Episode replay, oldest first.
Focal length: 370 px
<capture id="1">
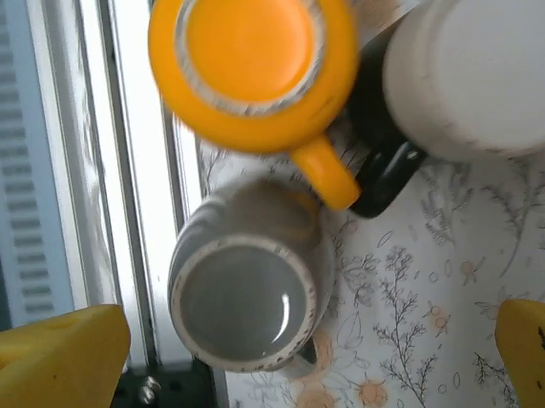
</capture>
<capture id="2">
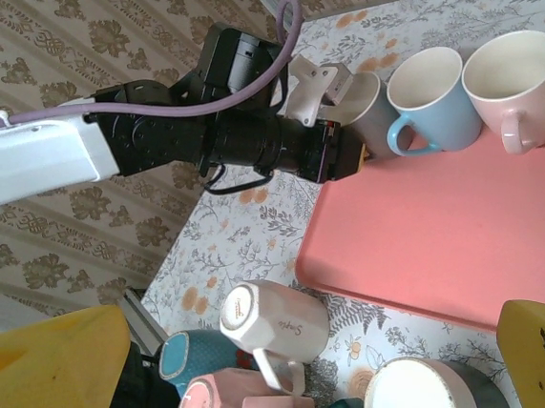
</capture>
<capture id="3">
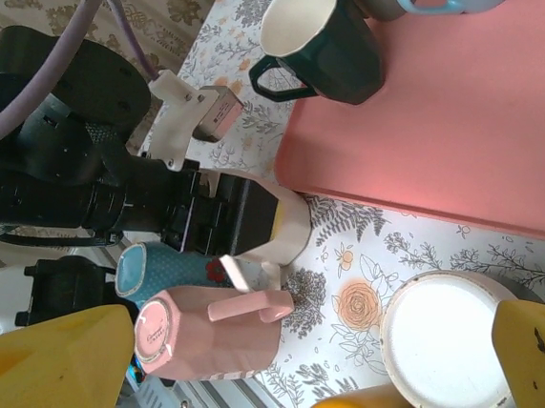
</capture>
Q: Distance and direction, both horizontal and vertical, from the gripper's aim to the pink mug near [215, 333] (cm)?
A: 7.5 to the left; 16.8 down
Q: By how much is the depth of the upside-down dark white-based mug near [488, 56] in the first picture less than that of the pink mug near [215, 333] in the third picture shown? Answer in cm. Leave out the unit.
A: 17.0
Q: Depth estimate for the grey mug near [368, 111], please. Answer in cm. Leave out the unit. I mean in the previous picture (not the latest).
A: 42.6
